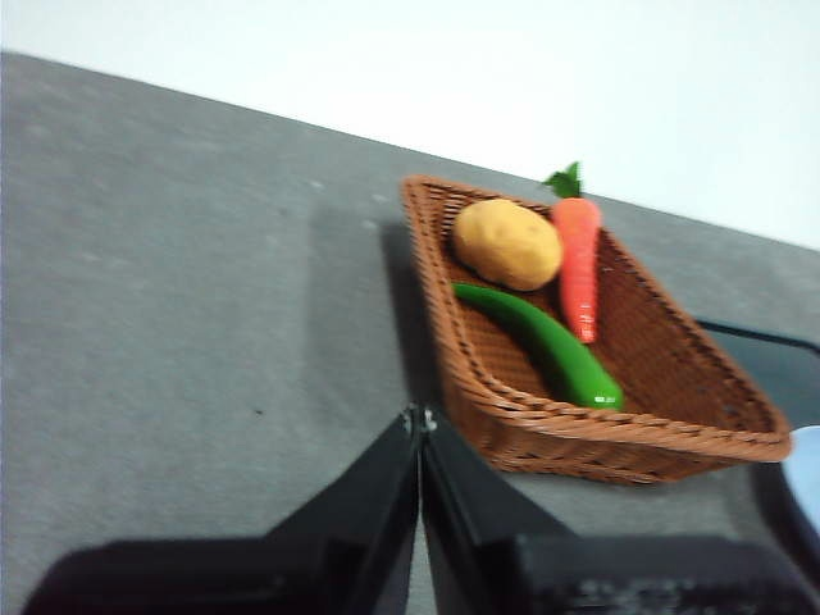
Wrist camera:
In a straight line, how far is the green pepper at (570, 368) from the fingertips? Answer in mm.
roughly 230 millimetres

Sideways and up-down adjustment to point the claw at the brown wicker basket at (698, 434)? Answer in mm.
135 millimetres right; 85 millimetres down

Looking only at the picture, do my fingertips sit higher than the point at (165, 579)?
yes

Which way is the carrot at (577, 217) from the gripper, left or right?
right

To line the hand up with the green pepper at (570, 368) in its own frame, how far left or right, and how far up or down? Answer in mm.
89 millimetres right; 82 millimetres down

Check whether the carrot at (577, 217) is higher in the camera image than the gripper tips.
yes

